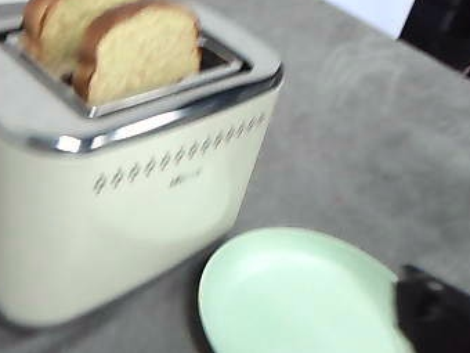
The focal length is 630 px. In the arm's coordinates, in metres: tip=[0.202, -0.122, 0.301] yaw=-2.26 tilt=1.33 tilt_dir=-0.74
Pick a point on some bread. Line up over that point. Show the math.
Bread: pixel (141, 51)
Where the gripper would land: below the picture
Offset right in the picture: about -0.018 m
Offset up in the picture: about 0.302 m
Picture right, in the arm's axes = (cos(yaw), sin(yaw)) = (cos(-2.26), sin(-2.26)) = (-0.636, -0.772)
Picture up, in the arm's axes = (-sin(yaw), cos(yaw)) = (0.772, -0.636)
Move = offset right * picture right + offset up * picture up = -0.018 * (-0.636, -0.772) + 0.302 * (0.772, -0.636) = (0.245, -0.178) m
New position = tip + move = (0.202, -0.122) + (0.245, -0.178) = (0.447, -0.300) m
Distance to move = sqrt(0.245^2 + (-0.178)^2) = 0.303 m
Lined up before the move (within 0.02 m)? 0.303 >= 0.02, so no
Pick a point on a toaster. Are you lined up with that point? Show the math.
Toaster: pixel (100, 188)
Where the gripper would land: below the picture
Offset right in the picture: about -0.030 m
Offset up in the picture: about 0.222 m
Picture right, in the arm's axes = (cos(yaw), sin(yaw)) = (cos(-2.26), sin(-2.26)) = (-0.636, -0.772)
Picture up, in the arm's axes = (-sin(yaw), cos(yaw)) = (0.772, -0.636)
Move = offset right * picture right + offset up * picture up = -0.030 * (-0.636, -0.772) + 0.222 * (0.772, -0.636) = (0.190, -0.118) m
New position = tip + move = (0.202, -0.122) + (0.190, -0.118) = (0.392, -0.240) m
Distance to move = sqrt(0.190^2 + (-0.118)^2) = 0.224 m
Lined up (within 0.02 m)? 0.224 >= 0.02, so no
